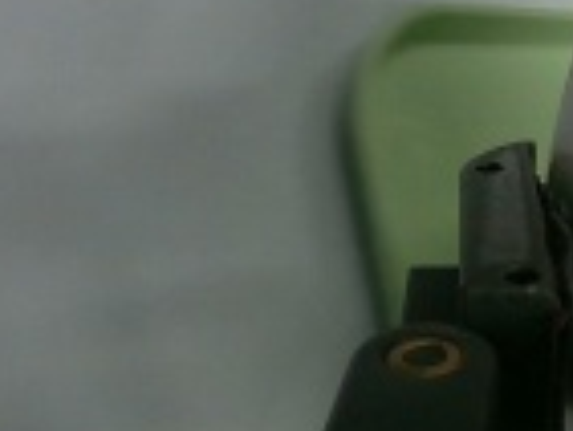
- What's the z-distance of the spot at (290, 367) from the camera?
- roughly 20.3cm
- How much distance separates the camera from the spot at (449, 115)?
- roughly 23.8cm
- Depth reading at the spot at (554, 50)?
- roughly 26.4cm
- what's the real distance the spot at (245, 245) to the spot at (554, 50)
- roughly 12.4cm
- How much is the distance from the spot at (449, 115) to the spot at (505, 262)?
- roughly 16.1cm
- Give the depth of the spot at (270, 396) relative to the camera.
- roughly 19.9cm
- How far is the spot at (290, 367) away from the spot at (270, 396)?
- roughly 0.8cm
